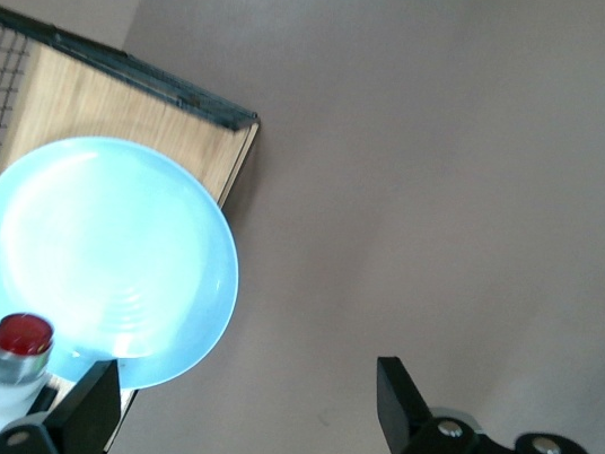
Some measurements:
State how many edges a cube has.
A cube has twelve edges.

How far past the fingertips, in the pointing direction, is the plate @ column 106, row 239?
14.5 centimetres

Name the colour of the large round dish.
Light blue

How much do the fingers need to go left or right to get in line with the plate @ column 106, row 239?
left: 10.7 centimetres

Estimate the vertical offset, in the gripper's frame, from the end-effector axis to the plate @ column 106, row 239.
up: 2.0 centimetres

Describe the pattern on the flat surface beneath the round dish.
It has a light wood-grain pattern with fine streaks.

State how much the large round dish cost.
Can't tell from the photo

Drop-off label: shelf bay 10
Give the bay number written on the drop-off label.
Bay 10

